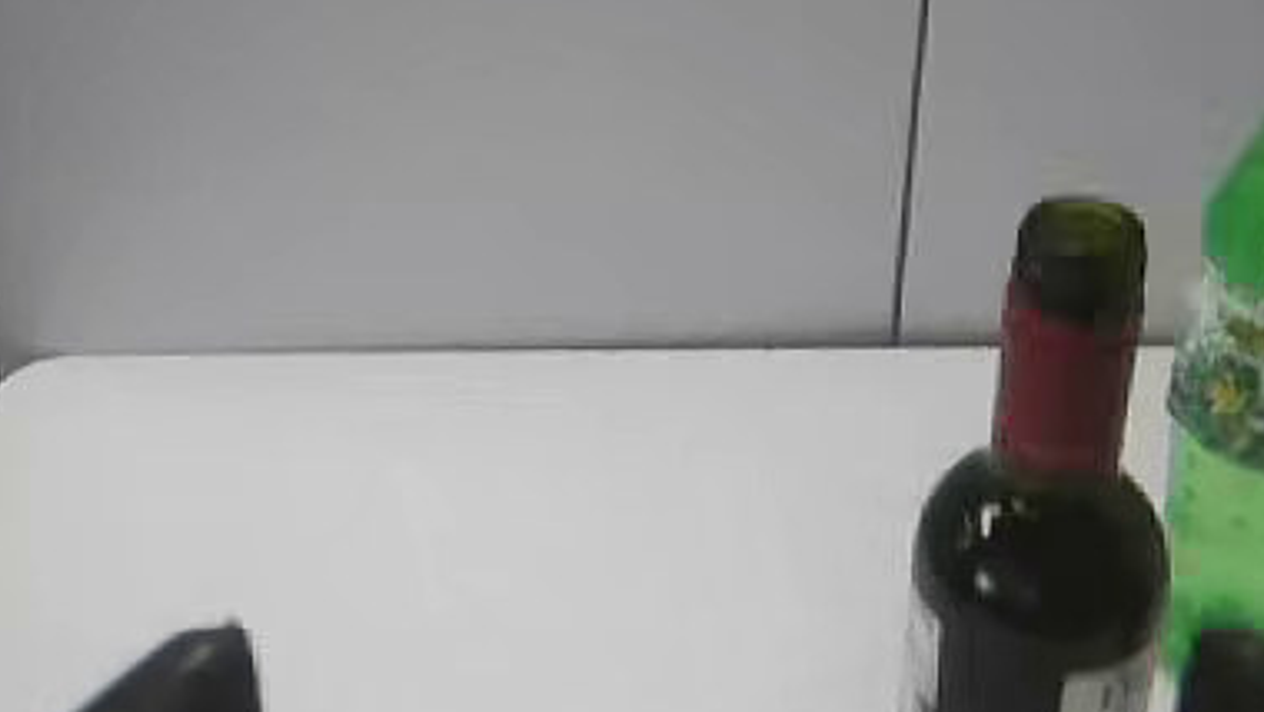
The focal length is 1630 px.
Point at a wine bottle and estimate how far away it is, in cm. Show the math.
Position in the image: (1029, 680)
Opposite edges: (914, 605), (1159, 627)
Span in pixels = √((1159 - 914)² + (627 - 605)²) = 246 px
Physical span ≈ 5.4 cm
Distance = focal length · physical span / span in pixels = 1630 · 5.4 / 246 = 35.8 cm
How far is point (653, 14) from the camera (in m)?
0.640
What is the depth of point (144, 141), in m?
0.662
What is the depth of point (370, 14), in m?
0.636
